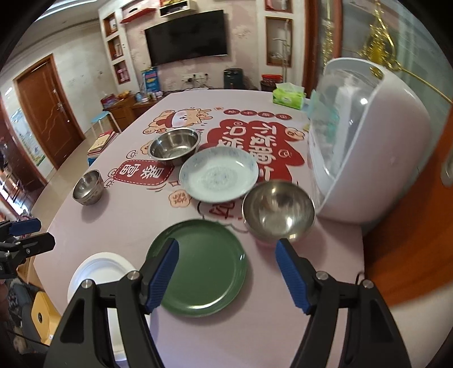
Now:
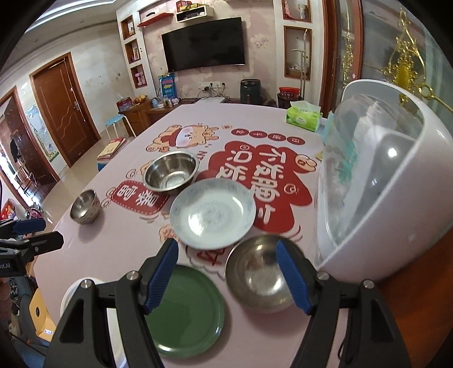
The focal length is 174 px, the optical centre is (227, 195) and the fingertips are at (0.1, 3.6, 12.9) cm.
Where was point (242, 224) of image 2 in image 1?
[247, 181]
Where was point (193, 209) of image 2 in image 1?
[200, 174]
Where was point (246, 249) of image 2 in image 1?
[258, 192]
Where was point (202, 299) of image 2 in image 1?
[221, 249]
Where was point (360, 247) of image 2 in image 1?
[353, 174]
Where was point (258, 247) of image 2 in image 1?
[269, 191]
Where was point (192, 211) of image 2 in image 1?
[200, 175]
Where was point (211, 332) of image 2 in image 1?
[234, 282]
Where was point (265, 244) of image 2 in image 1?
[275, 188]
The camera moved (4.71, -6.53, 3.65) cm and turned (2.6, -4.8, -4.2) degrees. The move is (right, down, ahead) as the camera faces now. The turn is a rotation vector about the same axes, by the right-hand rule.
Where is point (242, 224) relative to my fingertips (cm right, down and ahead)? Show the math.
In image 1: (247, 181)
Lens distortion: small
With the camera's turn undone = (247, 181) rotated by (-2.6, 4.8, 4.2) degrees = (263, 191)
Disparity in y = 191 - 224 = -33 px
Pixels from centre = 191 - 195 = -4 px
Depth = (focal length * move down - pixels from centre * move ahead) / disparity = (174 * (-6.53) - (-4) * 3.65) / (-33) = (-1136.22 - (-14.6)) / (-33) = -1121.62 / (-33) = 34.0 cm
Right of the camera = (x - centre x) * depth / focal length = (242 - 227) * 34.0 / 174 = 2.9 cm
Down from the camera = (y - centre y) * depth / focal length = (224 - 195) * 34.0 / 174 = 5.7 cm
Offset = (right, down, depth) - fingertips = (2.9, 5.7, 34.0) - (0.1, 3.6, 12.9) = (2.8, 2.1, 21.1) cm
Would the fingertips close on that exact spot? no
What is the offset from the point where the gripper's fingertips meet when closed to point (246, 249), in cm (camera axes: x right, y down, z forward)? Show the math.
In image 1: (258, 192)
Lens distortion: small
With the camera's turn undone = (258, 192) rotated by (-2.6, 4.8, 4.2) degrees = (273, 203)
Disparity in y = 203 - 249 = -46 px
Pixels from centre = 203 - 195 = 8 px
Depth = (focal length * move down - pixels from centre * move ahead) / disparity = (174 * (-6.53) - 8 * 3.65) / (-46) = (-1136.22 - 29.2) / (-46) = -1165.42 / (-46) = 25.3 cm
Right of the camera ~ 2.9 cm
Down from the camera ~ 8.1 cm
Offset = (right, down, depth) - fingertips = (2.9, 8.1, 25.3) - (0.1, 3.6, 12.9) = (2.8, 4.5, 12.4) cm
Would the fingertips close on that exact spot? no
